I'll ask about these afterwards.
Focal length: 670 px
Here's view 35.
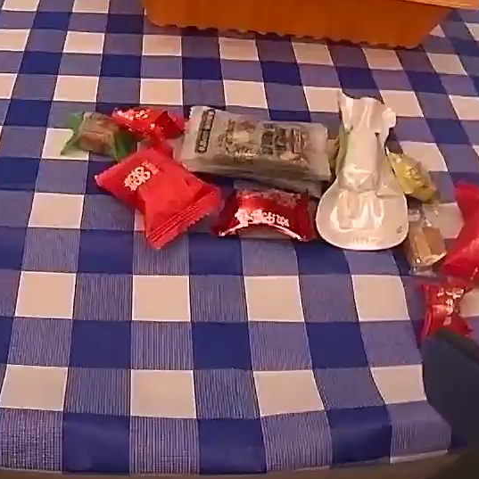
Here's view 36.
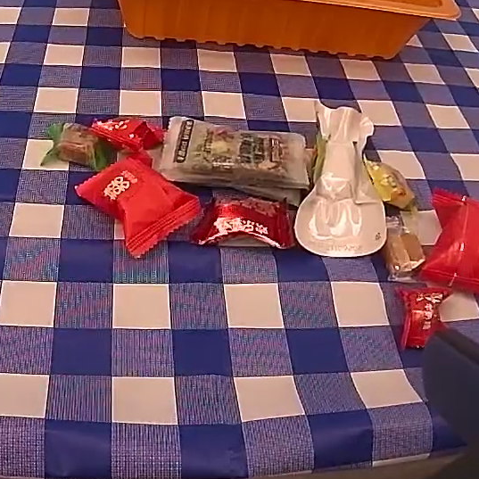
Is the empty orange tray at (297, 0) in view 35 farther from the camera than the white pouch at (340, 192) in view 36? yes
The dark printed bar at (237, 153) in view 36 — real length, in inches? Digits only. 3.5
